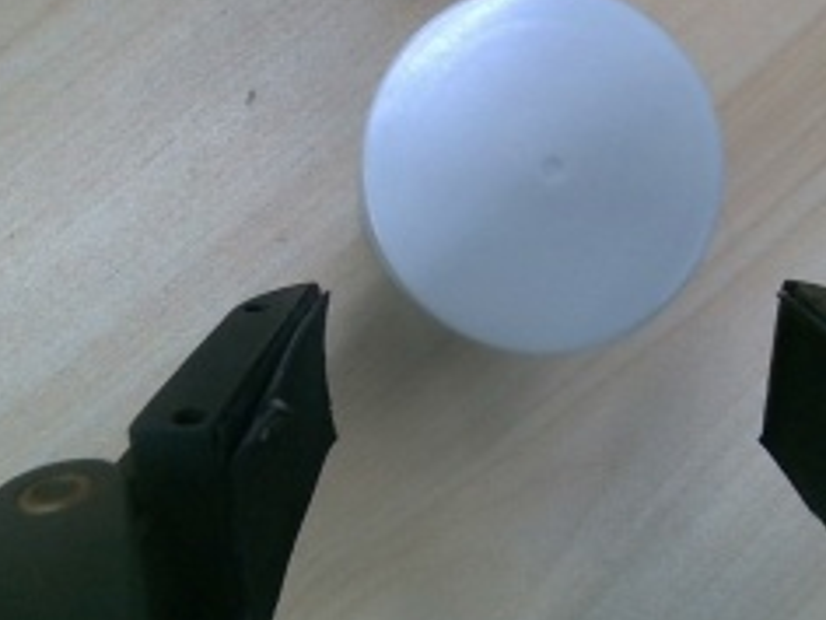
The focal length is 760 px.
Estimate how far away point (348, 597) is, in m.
0.137
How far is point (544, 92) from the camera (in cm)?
8.1
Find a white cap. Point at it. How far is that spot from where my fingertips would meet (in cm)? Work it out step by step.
Where the fingertips would meet: at (541, 338), depth ≈ 11.4 cm
White cap: at (544, 145), depth ≈ 8.1 cm
Forward = object depth − fingertip depth = 8.1 − 11.4 = -3.3 cm
Right of the fingertips ≈ -0.2 cm
Down from the fingertips ≈ -2.3 cm
Straight-line distance = √(forward² + right² + down²) = √((-3.3)² + (-0.2)² + (-2.3)²) = 4.0 cm
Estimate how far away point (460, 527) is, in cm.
14.0
